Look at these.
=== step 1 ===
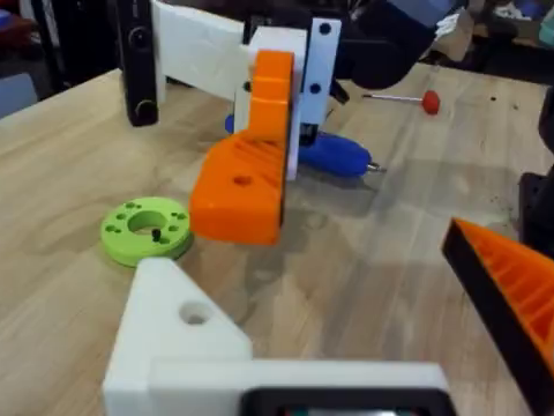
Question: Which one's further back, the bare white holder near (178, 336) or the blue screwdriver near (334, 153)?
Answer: the blue screwdriver

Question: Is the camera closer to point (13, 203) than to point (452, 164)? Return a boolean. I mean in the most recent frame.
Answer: true

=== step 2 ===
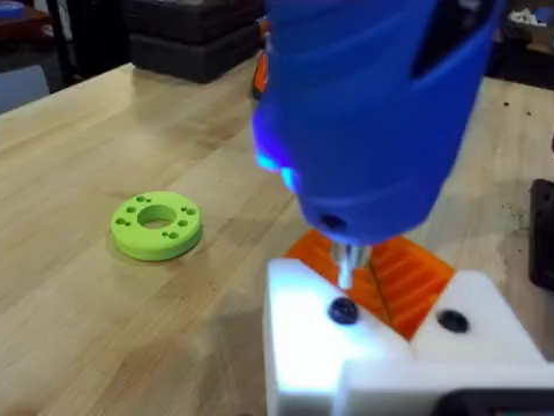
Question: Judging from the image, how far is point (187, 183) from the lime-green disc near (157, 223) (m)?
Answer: 0.082 m

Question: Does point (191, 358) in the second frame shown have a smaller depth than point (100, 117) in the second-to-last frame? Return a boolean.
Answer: true

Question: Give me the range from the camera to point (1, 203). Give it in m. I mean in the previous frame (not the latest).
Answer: 0.448 m

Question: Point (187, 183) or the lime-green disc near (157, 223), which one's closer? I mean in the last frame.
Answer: the lime-green disc near (157, 223)

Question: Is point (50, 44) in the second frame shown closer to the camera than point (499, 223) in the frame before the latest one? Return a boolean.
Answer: false

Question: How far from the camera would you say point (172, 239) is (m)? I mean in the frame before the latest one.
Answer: 0.393 m

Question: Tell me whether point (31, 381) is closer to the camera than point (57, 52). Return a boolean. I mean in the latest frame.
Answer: true

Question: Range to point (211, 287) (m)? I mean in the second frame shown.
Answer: 0.370 m

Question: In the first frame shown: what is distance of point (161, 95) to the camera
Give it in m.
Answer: 0.369 m

